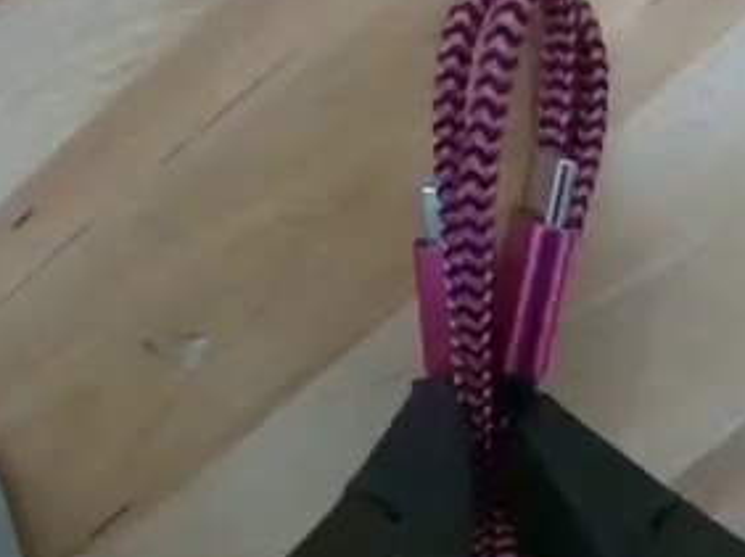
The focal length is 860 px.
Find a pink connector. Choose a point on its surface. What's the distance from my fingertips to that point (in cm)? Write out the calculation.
Where the fingertips would meet: pixel (499, 427), depth ≈ 11.0 cm
Pink connector: pixel (537, 246), depth ≈ 10.4 cm
Ahead = object depth − fingertip depth = 10.4 − 11.0 = -0.6 cm
Right of the fingertips ≈ 0.4 cm
Down from the fingertips ≈ -2.3 cm
Total distance = √(ahead² + right² + down²) = √((-0.6)² + 0.4² + (-2.3)²) = 2.4 cm
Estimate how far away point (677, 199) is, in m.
0.109
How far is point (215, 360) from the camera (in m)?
0.113
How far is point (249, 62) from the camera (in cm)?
10.3
